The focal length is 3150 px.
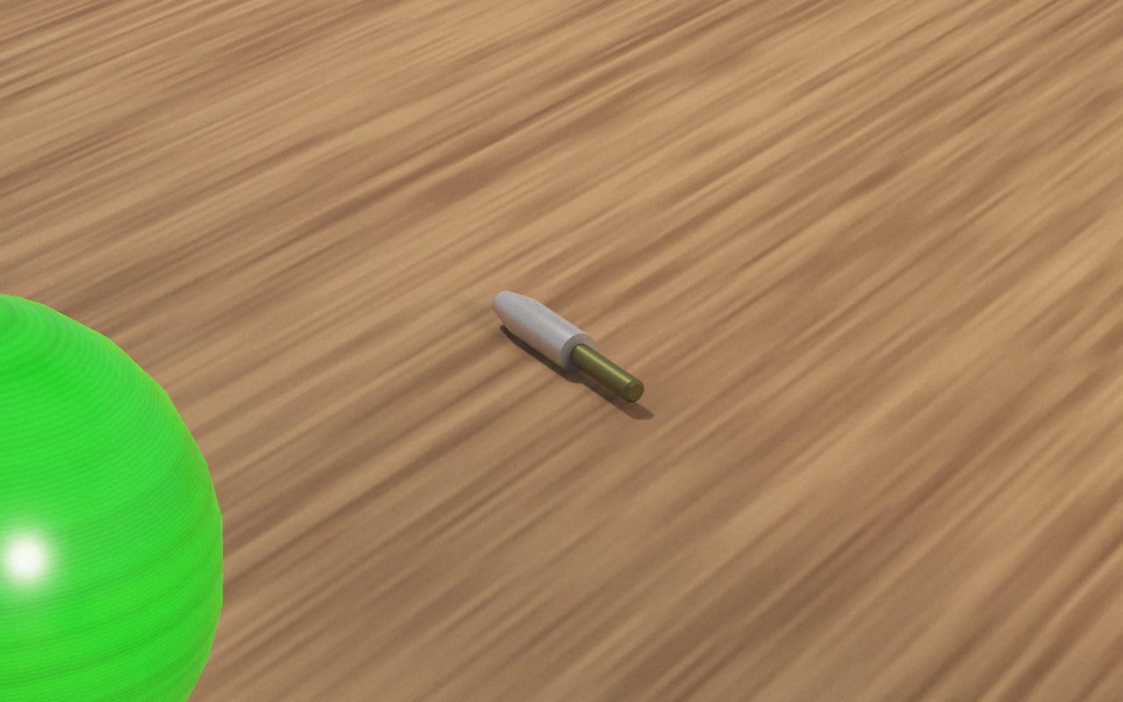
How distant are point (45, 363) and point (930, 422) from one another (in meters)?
0.19

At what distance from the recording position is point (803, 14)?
71.8 centimetres

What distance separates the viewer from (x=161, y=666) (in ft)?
1.20

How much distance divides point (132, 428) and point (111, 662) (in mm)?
27

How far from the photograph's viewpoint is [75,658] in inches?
13.98

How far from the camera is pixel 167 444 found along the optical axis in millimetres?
370

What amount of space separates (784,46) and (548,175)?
4.01 inches

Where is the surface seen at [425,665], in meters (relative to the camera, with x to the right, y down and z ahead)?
(-0.019, 0.043, 0.430)

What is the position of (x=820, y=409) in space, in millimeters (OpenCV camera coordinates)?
(42, 10, 513)

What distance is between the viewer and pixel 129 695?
1.190 feet

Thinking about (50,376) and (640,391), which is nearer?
(50,376)

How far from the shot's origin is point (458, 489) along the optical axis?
482 millimetres

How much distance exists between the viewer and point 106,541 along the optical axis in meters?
0.36

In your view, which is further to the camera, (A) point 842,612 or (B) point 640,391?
(B) point 640,391

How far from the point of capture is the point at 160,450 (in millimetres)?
368

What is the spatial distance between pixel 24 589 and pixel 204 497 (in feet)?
0.10

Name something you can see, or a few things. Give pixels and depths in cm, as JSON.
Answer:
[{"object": "plug", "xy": [562, 343], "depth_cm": 52.1}]

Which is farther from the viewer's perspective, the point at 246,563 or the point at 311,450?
the point at 311,450
